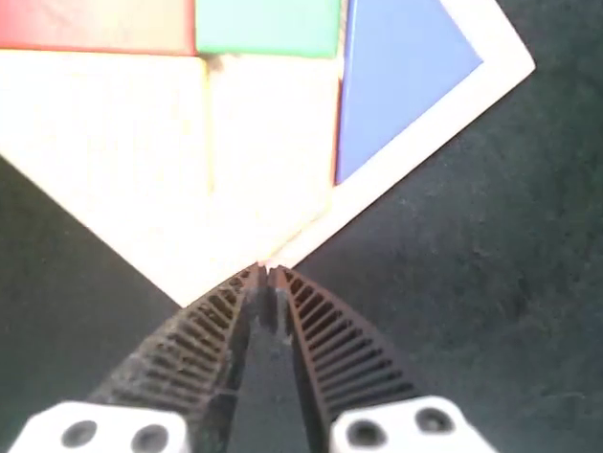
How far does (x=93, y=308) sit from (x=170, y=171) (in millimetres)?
59

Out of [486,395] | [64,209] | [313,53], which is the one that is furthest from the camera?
[486,395]

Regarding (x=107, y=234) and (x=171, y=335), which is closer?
(x=171, y=335)

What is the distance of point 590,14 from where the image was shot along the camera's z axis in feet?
0.38

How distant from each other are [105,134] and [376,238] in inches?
3.45

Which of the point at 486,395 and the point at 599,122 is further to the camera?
the point at 486,395

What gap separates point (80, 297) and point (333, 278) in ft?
0.28

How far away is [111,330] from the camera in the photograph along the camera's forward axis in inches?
6.05

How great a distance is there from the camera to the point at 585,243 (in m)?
0.14

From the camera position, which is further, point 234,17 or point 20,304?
point 20,304

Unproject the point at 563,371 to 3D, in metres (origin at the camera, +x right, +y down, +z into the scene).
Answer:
(0.096, 0.053, 0.162)

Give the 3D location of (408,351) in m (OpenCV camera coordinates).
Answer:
(0.038, 0.045, 0.158)

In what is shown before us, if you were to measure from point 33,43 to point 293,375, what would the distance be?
133 mm

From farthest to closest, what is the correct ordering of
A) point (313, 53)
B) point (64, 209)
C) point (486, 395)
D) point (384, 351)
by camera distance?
1. point (486, 395)
2. point (64, 209)
3. point (313, 53)
4. point (384, 351)

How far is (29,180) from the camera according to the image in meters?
0.13

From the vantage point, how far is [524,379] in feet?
0.54

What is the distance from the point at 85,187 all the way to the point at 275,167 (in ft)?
0.19

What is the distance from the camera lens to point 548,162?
132mm

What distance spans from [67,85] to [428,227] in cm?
11.4

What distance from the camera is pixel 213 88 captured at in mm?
122

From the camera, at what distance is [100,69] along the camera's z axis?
0.12 m

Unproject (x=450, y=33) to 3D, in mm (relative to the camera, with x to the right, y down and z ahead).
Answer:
(39, -51, 115)

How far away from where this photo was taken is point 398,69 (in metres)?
0.12
